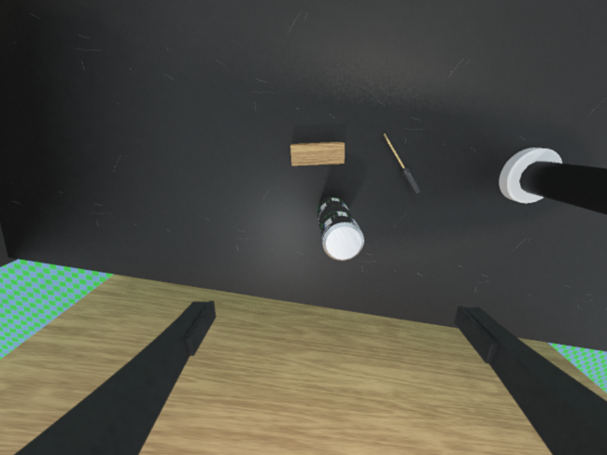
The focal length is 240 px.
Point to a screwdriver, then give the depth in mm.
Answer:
[406,172], 393 mm

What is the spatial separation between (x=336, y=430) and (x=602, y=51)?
77.8 cm

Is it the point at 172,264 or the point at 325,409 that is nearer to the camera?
the point at 172,264

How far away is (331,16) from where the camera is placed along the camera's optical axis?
1.077 ft

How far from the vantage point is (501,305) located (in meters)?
0.507

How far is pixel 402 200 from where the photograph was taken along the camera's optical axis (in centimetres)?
42.3

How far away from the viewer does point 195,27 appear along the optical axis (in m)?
0.334

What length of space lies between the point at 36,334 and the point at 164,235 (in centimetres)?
42.3

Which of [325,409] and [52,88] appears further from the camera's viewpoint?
[325,409]

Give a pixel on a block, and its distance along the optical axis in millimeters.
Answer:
(317, 153), 351 millimeters

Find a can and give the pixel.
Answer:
(339,230)

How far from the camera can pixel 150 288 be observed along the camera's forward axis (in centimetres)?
76.3

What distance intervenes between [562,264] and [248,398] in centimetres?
69.3

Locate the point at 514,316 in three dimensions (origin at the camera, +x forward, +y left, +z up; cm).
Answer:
(51.9, -45.7, -19.1)

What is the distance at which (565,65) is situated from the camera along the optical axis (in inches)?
13.71

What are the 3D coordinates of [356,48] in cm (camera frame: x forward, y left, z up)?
(34.1, -7.6, 25.7)

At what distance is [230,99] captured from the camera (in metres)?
0.366

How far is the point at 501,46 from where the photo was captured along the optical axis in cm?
34.0

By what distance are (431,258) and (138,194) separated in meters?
0.541
